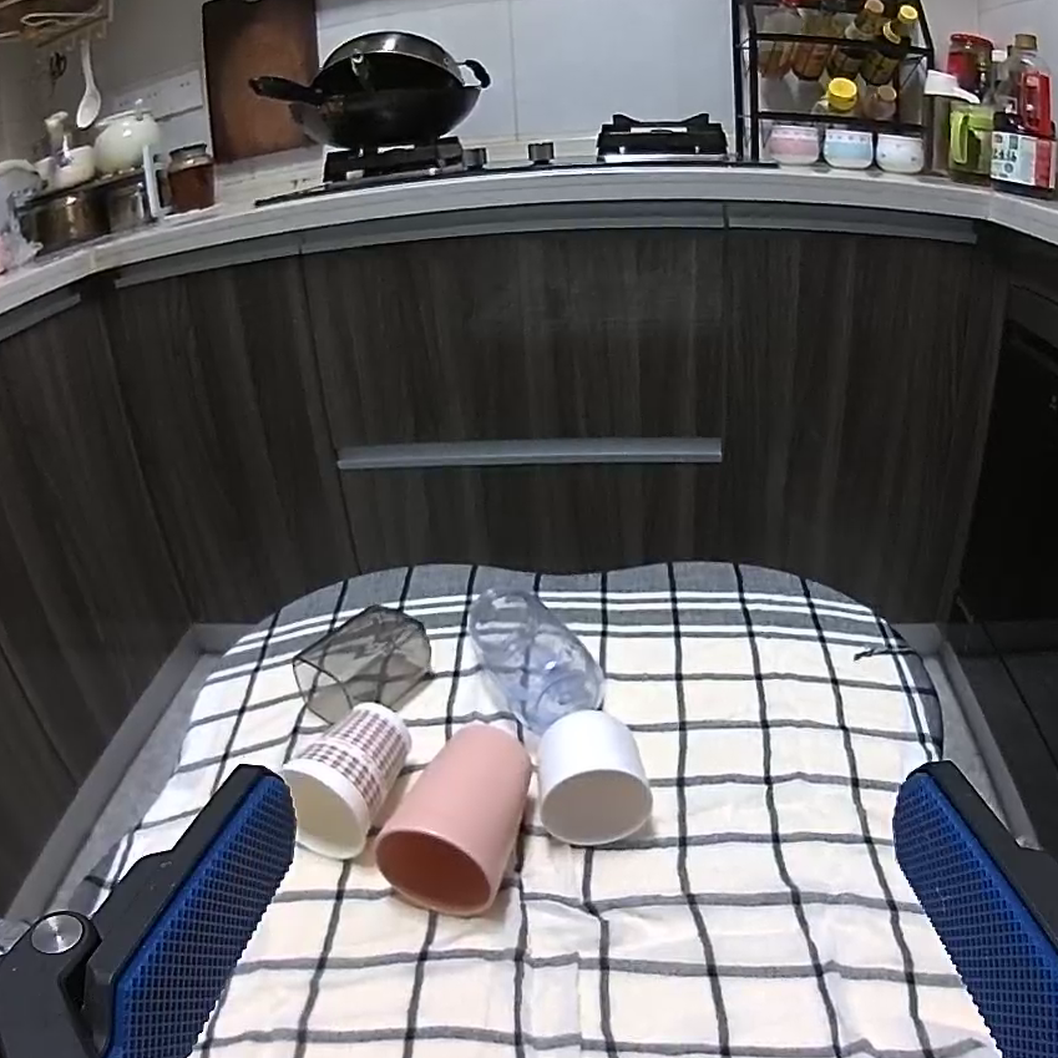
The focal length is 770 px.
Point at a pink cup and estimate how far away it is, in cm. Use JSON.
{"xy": [459, 829], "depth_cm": 39.8}
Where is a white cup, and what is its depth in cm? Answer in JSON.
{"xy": [592, 779], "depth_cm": 43.8}
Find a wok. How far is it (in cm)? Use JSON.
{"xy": [390, 100], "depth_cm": 103.4}
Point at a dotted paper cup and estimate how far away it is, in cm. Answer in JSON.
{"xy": [349, 779], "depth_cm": 44.1}
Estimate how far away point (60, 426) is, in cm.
96.6
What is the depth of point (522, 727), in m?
0.57
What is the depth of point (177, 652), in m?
1.32
